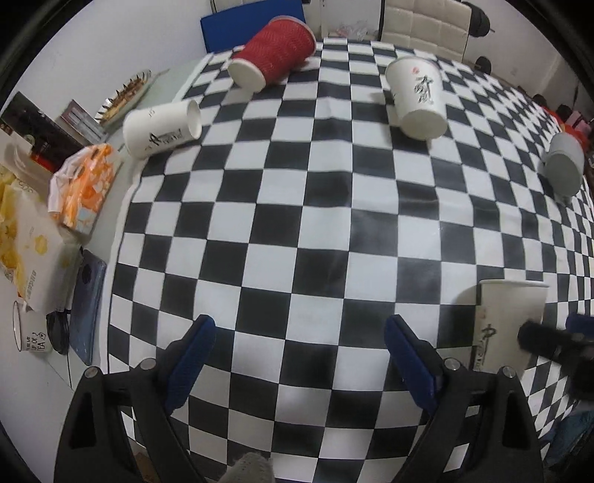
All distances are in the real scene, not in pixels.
Query: Tell me how far it is between pixel column 291, row 208 and pixel column 455, row 340.
Result: 196 mm
Query: From this vantage point, how far off is pixel column 228, row 138?
Result: 238 mm
Query: Depth of pixel column 184, row 233 from the viewer?
Result: 213 mm
